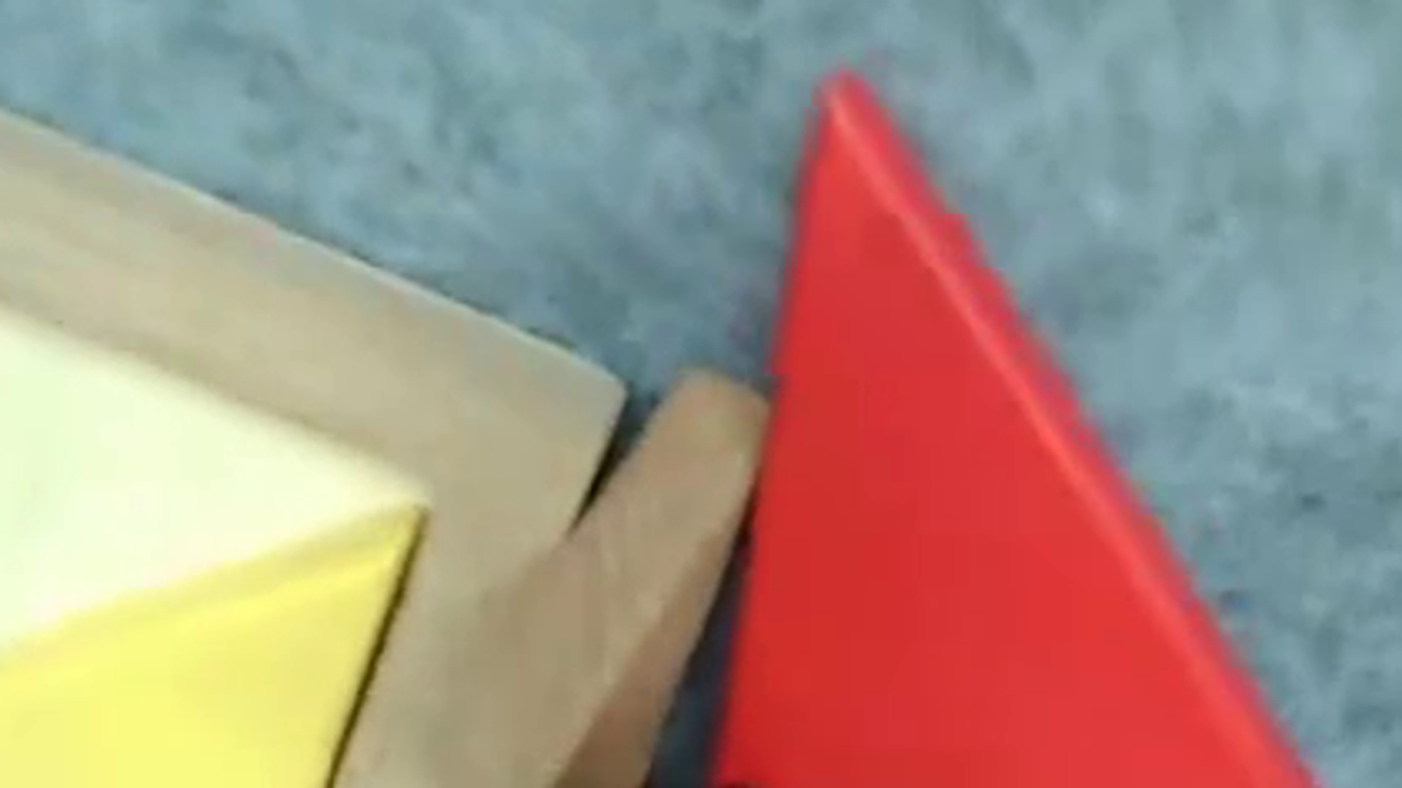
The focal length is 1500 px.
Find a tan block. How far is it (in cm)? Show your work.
Pixel: (629, 606)
Edges: (524, 576), (694, 644)
Size in pixels = √((694 - 524)² + (644 - 576)²) = 183 px
Real size ≈ 1.3 cm
Depth = focal length × real size / size in pixels = 1500 × 1.3 / 183 = 10.7 cm
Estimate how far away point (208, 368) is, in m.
0.093
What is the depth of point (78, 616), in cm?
10.2
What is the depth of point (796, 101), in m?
0.088
